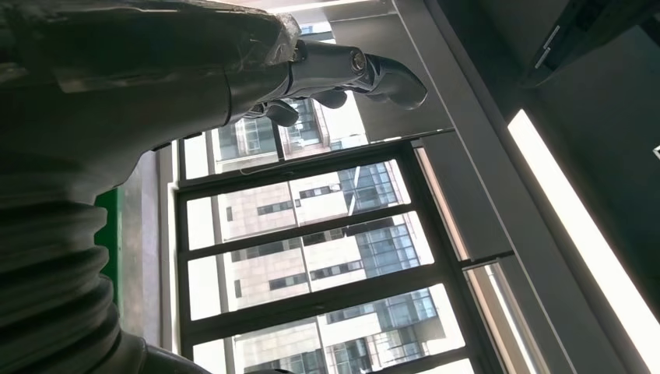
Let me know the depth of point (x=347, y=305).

2425 millimeters

